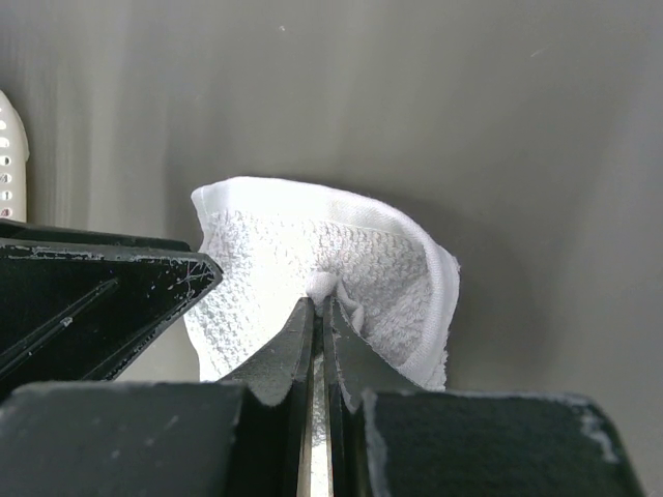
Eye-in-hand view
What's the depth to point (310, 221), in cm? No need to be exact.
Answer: About 15 cm.
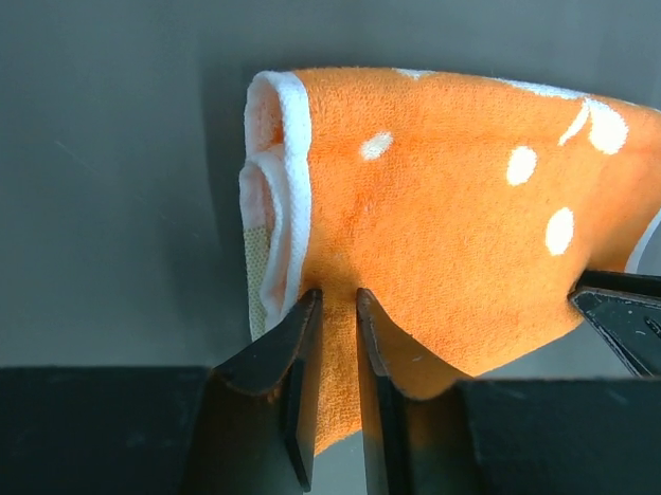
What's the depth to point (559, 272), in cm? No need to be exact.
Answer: About 22 cm.
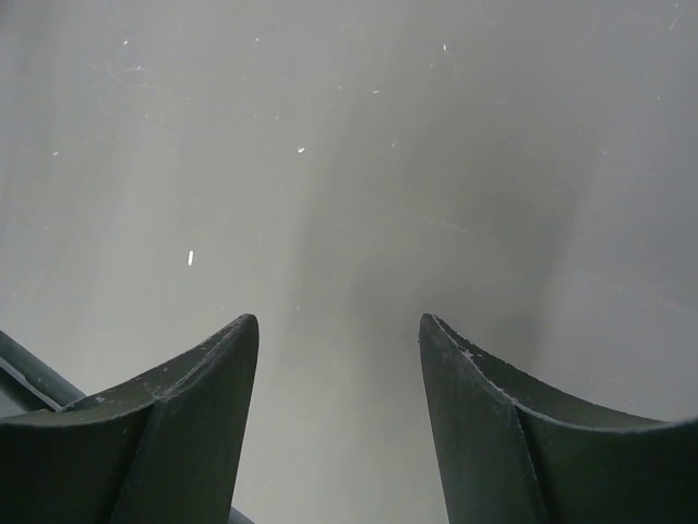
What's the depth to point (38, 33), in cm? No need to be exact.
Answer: About 30 cm.
